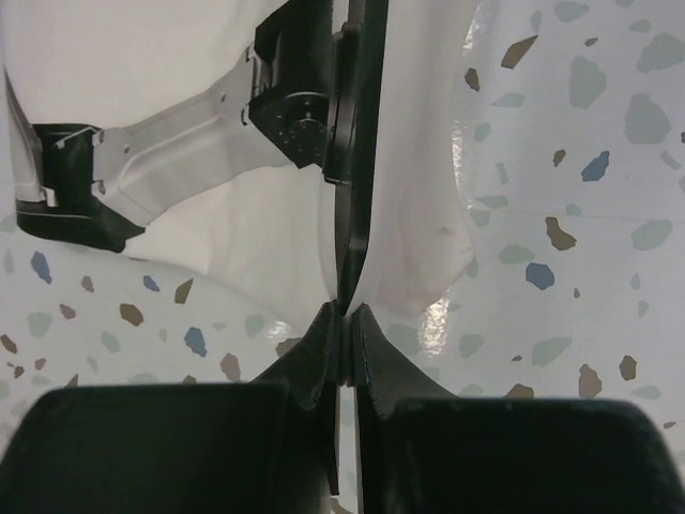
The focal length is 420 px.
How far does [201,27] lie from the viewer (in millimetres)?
198

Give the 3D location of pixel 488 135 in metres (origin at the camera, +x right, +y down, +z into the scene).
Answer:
(0.065, -0.061, 0.199)

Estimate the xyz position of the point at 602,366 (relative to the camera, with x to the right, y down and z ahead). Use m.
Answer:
(0.131, 0.054, 0.218)

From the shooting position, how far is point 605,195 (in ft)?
0.651

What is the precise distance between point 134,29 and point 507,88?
7.12 inches

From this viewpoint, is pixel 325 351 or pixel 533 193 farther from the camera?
pixel 533 193

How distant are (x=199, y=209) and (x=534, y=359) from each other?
0.192 meters

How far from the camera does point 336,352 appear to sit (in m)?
0.101

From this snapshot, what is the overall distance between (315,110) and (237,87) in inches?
2.18

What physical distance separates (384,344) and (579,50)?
0.170 m

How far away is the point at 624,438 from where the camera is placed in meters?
0.031

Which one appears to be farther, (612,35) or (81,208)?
(81,208)

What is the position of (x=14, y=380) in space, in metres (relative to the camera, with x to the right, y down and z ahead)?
(-0.218, 0.076, 0.270)

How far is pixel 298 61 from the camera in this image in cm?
14.8

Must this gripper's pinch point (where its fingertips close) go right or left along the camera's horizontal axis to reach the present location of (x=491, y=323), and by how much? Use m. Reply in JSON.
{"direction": "right", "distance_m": 0.075}

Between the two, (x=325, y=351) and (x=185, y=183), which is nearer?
(x=325, y=351)

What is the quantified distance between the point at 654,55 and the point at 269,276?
0.674ft

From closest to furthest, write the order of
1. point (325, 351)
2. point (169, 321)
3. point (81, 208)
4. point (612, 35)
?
point (325, 351) → point (612, 35) → point (81, 208) → point (169, 321)

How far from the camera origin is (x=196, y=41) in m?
0.199

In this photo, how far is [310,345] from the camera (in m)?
0.102

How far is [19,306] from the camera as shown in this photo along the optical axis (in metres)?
0.256

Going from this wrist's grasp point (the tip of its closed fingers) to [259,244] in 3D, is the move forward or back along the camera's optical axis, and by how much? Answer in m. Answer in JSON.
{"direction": "forward", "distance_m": 0.067}

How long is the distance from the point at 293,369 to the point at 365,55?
0.295 feet

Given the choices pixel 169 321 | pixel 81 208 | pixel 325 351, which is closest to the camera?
pixel 325 351

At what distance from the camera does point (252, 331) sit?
239 millimetres

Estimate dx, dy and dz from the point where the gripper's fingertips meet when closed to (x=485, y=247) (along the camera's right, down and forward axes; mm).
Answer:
(69, -26, 62)

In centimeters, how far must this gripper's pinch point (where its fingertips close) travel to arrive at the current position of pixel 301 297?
7.6
